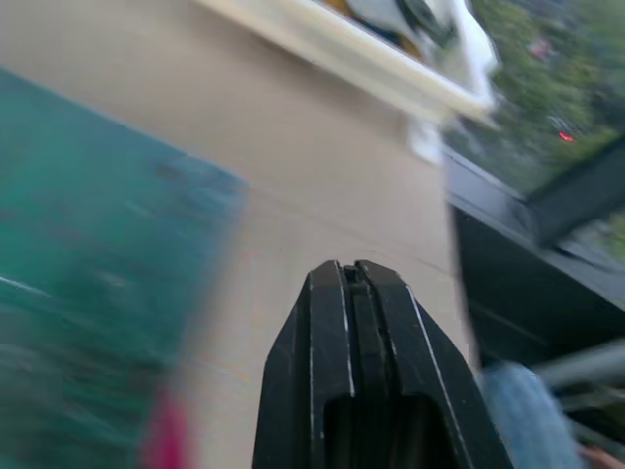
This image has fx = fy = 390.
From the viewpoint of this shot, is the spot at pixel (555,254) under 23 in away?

nope

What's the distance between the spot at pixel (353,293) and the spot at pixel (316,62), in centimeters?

26.0 cm

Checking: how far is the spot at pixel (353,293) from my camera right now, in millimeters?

76 mm

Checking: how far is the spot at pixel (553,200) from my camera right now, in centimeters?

91.3 cm

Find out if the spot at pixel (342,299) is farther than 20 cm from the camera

nope

